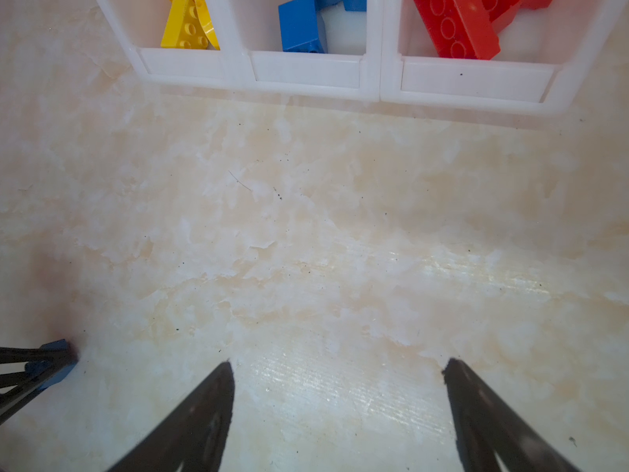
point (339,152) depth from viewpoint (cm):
23
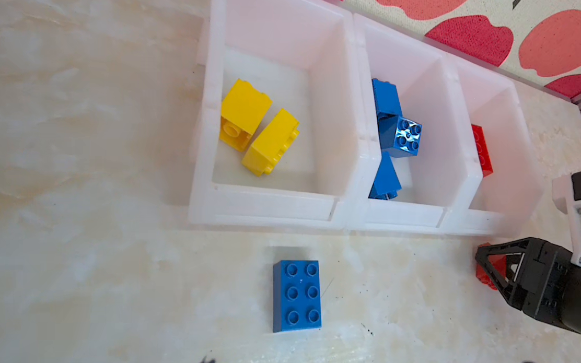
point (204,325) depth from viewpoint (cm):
26
